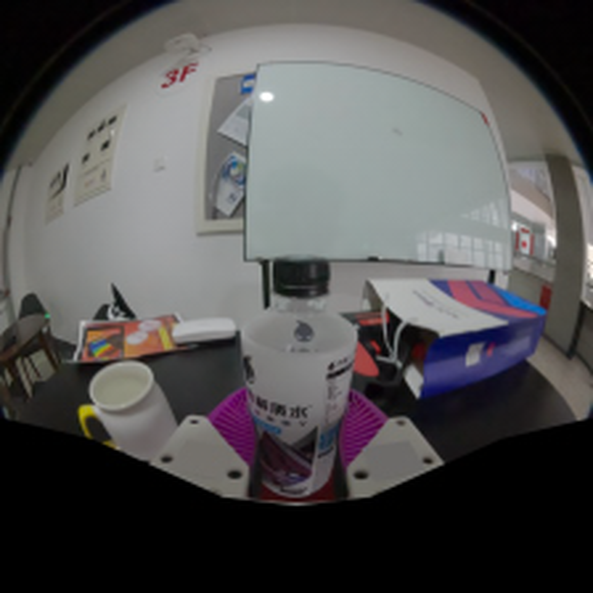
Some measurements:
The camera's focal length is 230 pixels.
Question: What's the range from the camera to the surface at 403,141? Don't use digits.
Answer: Sixty-four centimetres

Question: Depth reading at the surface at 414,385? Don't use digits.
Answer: Thirty centimetres

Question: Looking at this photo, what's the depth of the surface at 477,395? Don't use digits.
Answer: Twenty-five centimetres

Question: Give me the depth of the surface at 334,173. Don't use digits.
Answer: Sixty-eight centimetres

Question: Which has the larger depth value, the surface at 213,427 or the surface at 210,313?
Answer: The surface at 210,313

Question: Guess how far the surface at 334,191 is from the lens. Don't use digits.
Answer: Sixty-nine centimetres

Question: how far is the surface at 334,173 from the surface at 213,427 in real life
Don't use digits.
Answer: Seventy-six centimetres

